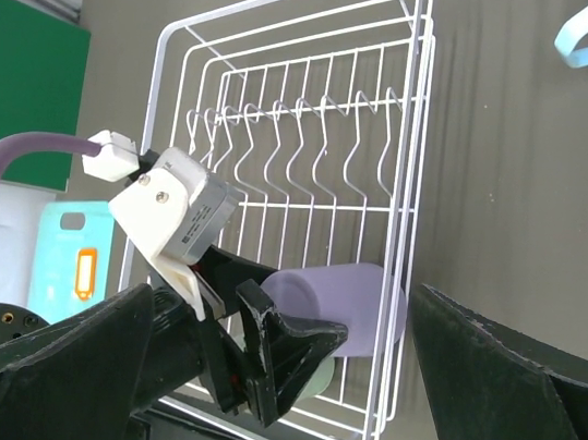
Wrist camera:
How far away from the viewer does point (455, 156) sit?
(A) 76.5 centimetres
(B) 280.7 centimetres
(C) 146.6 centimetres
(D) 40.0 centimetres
(D)
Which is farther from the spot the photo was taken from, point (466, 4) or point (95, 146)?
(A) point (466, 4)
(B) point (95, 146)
(A)
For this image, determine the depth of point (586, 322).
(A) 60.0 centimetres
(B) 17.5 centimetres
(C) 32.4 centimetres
(C)
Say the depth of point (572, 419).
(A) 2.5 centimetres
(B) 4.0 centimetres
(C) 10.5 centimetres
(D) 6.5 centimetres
(D)
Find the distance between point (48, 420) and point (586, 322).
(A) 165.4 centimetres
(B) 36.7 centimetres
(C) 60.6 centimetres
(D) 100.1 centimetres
(B)
